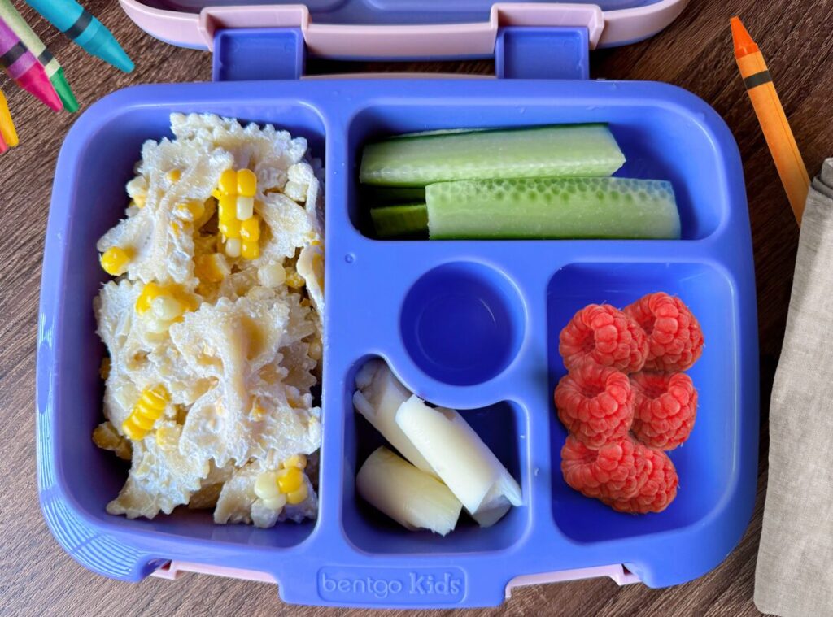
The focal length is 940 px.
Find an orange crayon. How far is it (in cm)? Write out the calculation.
Position in the image: (770, 117)
Edge pixels: (734, 18), (800, 222)
Span in pixels = √((800 − 734)² + (222 − 18)²) = 214 px
Real span ≈ 6.7 cm
Depth = focal length × real span ÷ span in pixels = 940 × 6.7 ÷ 214 = 29.4 cm
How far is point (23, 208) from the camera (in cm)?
30.2
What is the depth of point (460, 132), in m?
0.292
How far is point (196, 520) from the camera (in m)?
0.279
